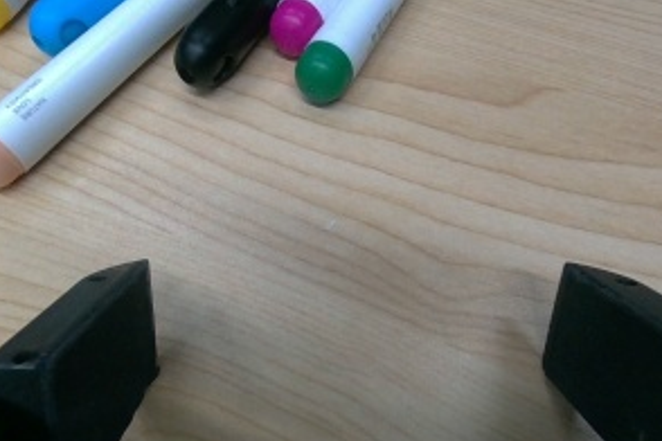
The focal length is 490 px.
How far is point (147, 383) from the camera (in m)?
0.10
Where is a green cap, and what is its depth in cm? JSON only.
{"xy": [325, 70], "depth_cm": 12.6}
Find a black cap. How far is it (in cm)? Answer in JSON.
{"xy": [217, 41], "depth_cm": 12.8}
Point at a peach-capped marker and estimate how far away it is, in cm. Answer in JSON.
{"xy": [66, 93], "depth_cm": 12.3}
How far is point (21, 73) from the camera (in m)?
0.14
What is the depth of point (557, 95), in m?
0.14
